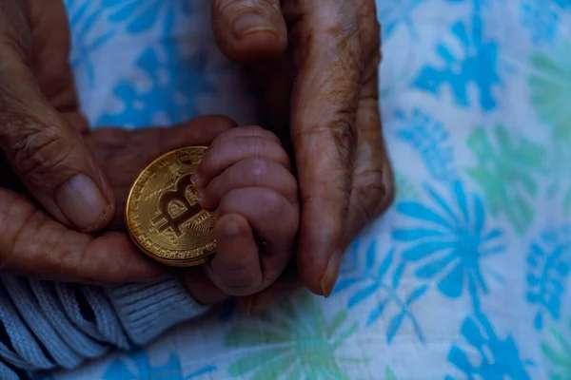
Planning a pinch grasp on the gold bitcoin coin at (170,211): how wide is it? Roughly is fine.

0.04 meters

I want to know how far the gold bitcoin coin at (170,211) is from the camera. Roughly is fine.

0.33 meters

